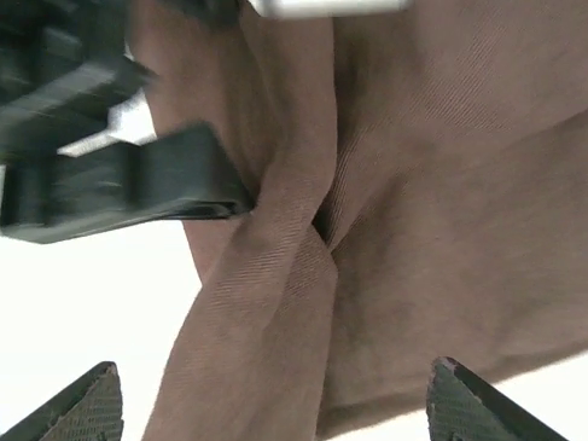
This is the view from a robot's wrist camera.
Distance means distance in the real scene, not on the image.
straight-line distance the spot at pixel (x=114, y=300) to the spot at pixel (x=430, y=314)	16.1 cm
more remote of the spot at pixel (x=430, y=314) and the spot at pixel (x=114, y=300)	the spot at pixel (x=114, y=300)
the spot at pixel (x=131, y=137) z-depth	24.2 cm
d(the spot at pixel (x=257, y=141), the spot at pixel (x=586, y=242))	14.6 cm
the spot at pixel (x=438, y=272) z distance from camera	21.3 cm
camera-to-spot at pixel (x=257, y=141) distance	21.3 cm
